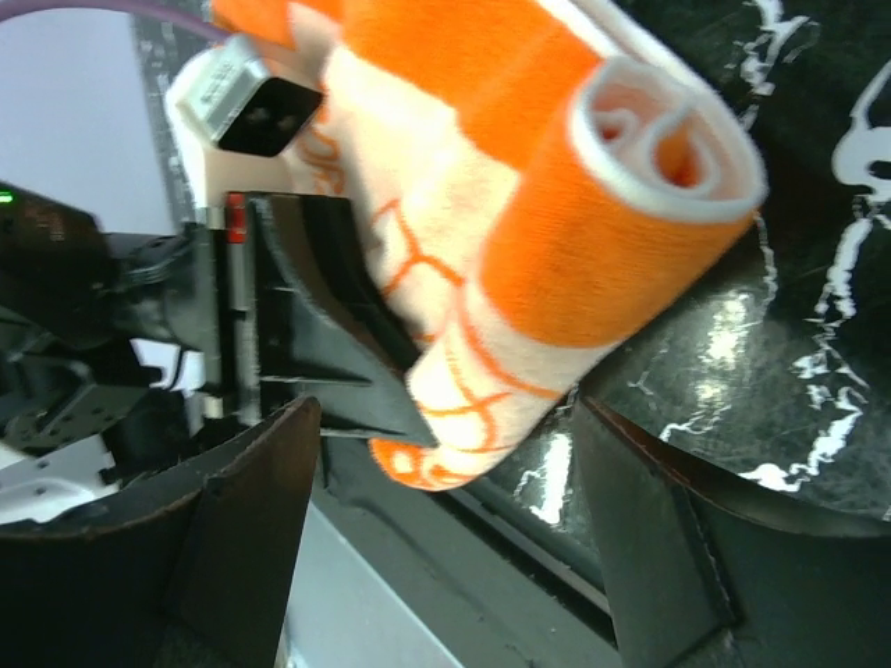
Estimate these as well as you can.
> quick check: the towel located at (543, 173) left or right of the tool tip
Hmm, right.
> Still short of the towel after the jaws advance 0.9 inches straight ahead?
yes
